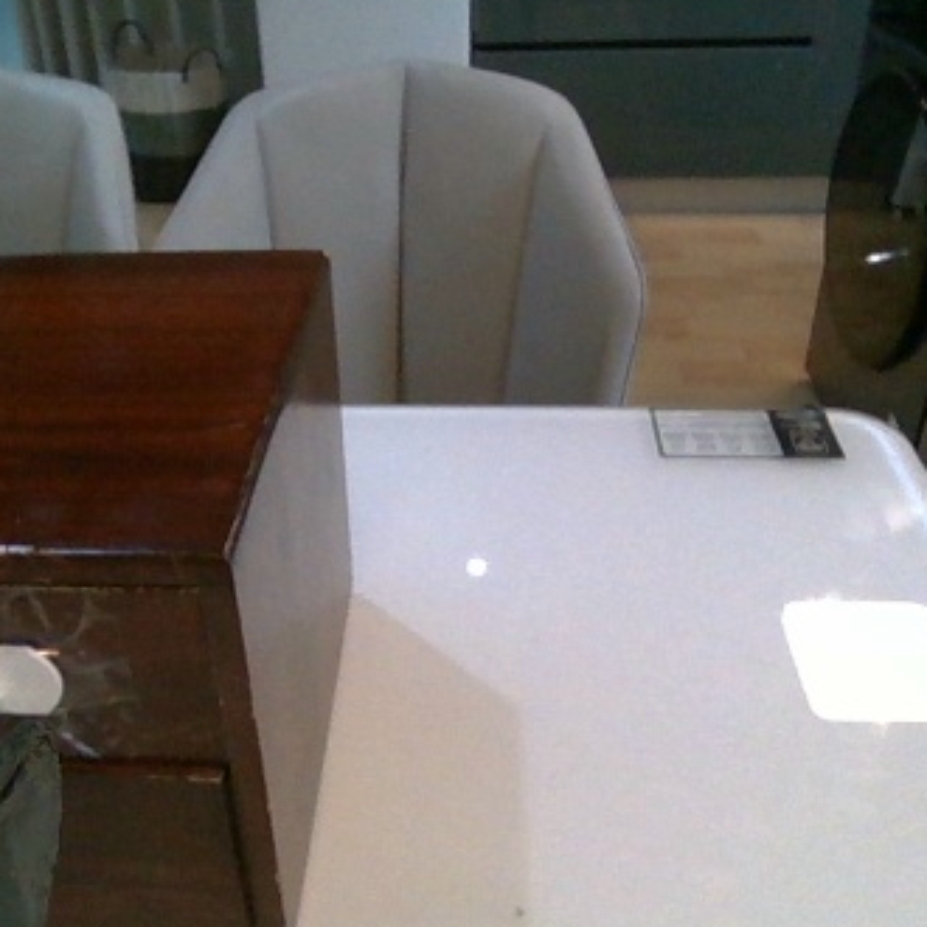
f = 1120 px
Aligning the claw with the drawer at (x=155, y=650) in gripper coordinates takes 9.6 cm left and 15.5 cm down.
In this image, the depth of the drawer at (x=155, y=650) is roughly 36.9 cm.
